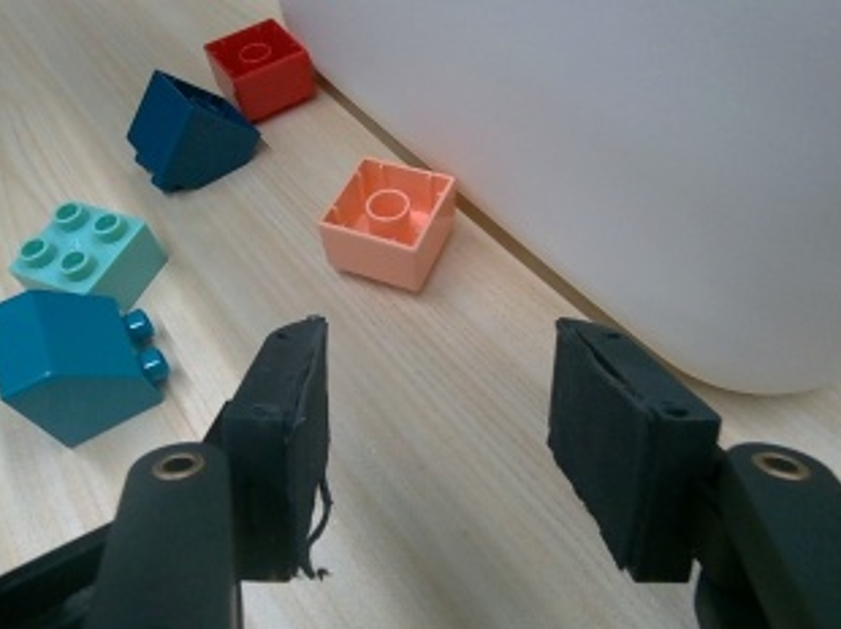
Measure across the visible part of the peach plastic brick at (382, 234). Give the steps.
True size ≈ 3.6 cm
Endpoints: (370, 278), (403, 166)
Apparent size = √((403 - 370)² + (278 - 166)²) = 117 px
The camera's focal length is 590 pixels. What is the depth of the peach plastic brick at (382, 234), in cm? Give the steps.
Depth = focal length × true size / apparent size = 590 × 3.6 / 117 = 18.2 cm
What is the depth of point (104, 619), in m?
0.048
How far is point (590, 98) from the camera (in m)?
0.121
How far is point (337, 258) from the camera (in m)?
0.183
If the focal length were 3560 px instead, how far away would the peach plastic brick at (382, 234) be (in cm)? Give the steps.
Depth = focal length × true size / apparent size = 3560 × 3.6 / 117 = 109.5 cm
